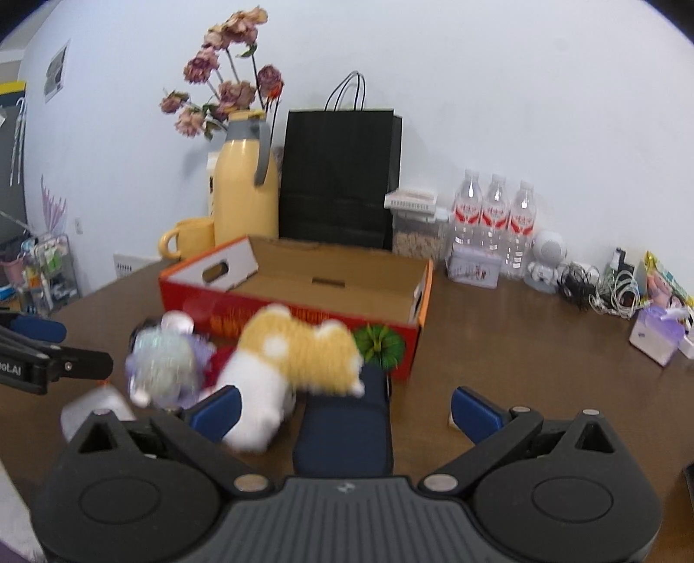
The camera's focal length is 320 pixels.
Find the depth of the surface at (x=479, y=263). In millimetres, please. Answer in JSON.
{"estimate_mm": 595}
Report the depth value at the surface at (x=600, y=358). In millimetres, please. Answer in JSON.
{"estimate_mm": 383}
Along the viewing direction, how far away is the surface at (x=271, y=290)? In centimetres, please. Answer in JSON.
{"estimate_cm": 51.9}
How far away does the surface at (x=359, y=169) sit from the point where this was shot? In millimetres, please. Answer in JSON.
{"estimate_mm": 620}
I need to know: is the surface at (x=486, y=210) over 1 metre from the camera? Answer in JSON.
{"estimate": false}
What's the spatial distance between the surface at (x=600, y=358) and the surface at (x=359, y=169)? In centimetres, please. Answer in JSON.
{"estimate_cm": 57.0}
